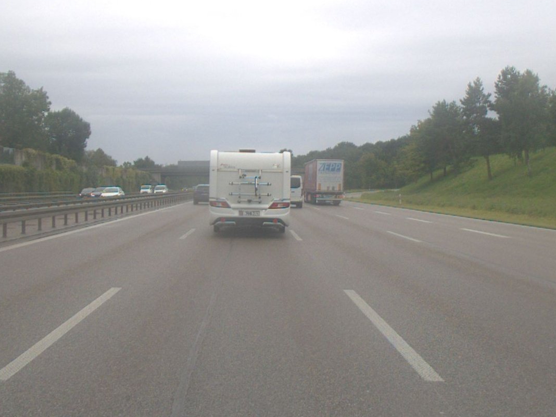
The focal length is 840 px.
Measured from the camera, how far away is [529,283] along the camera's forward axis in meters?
13.8

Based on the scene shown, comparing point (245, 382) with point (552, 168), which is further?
point (552, 168)

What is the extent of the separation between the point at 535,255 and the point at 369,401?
14557mm

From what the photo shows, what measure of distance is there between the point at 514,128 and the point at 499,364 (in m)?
75.8

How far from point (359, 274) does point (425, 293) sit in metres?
2.98

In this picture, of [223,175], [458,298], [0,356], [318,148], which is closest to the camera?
[0,356]

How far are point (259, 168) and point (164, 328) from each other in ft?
49.9

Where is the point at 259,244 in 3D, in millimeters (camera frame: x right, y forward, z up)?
(-495, 22269, -898)

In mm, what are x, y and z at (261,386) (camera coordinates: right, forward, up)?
(-126, 6506, -1304)

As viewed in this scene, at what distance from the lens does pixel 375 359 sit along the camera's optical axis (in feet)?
24.8

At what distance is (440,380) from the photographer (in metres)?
6.80

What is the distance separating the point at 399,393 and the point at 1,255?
13.0m

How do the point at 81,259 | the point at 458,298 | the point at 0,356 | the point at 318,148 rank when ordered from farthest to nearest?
the point at 318,148, the point at 81,259, the point at 458,298, the point at 0,356

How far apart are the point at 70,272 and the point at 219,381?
335 inches

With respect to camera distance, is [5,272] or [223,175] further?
[223,175]

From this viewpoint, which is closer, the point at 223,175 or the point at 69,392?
the point at 69,392

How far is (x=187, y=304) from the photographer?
36.0 feet

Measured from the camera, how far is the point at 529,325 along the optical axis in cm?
959

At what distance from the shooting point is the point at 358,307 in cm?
1069

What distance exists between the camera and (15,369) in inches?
277

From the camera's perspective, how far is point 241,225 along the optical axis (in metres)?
27.1

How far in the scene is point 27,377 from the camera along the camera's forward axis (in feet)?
21.9

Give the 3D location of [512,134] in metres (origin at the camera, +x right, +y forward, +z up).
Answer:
(22.07, 79.37, 6.70)
